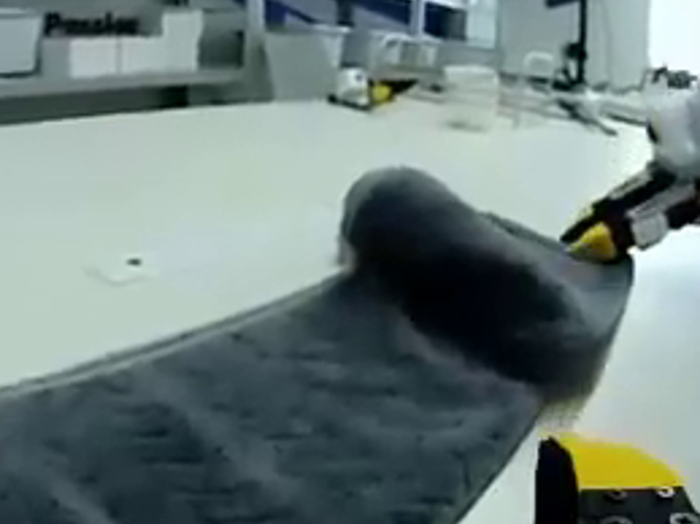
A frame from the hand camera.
Query: What depth would a depth sensor at the camera report for the surface at (60, 395)?
Result: 22.4cm.
Query: Compute the depth of the surface at (650, 174) in camera coordinates.
Result: 48.2cm.
Query: the depth at the surface at (471, 55)?
Result: 425.1cm.
Query: How far away from the viewer does the surface at (87, 387) sit?
Result: 23.4cm.
Query: closer one? the surface at (325, 325) / the surface at (233, 166)
Result: The surface at (325, 325).
